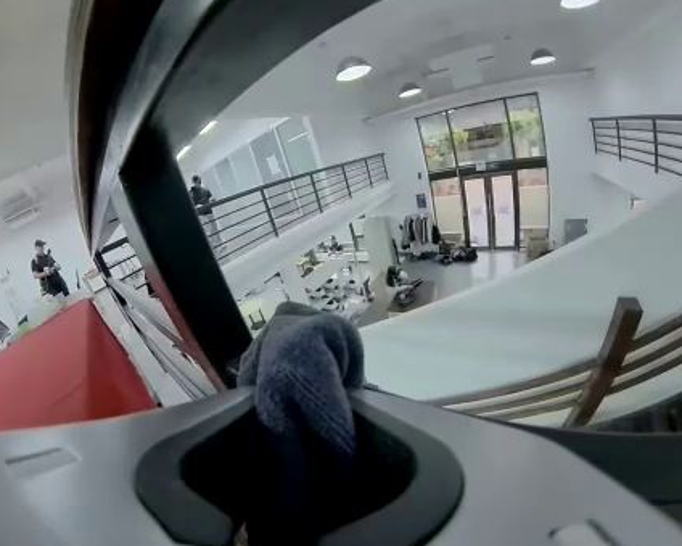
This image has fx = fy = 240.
what depth is point (410, 148) at
No need to be exact.
Answer:
22 ft.
Point (299, 227) is it farther from camera than point (259, 137)? Write 1 for yes and 0 for no.
Answer:
0
I'd like to know how much farther point (486, 229) is than point (456, 118) from where the camera is. No need to be exact.
Answer:
4 ft.
What's the distance to point (525, 285) from the camera position? No need to be exact.
Answer:
4 ft.
From this vantage point, how far off is point (242, 184)? No need to be exact.
Answer:
21 ft.
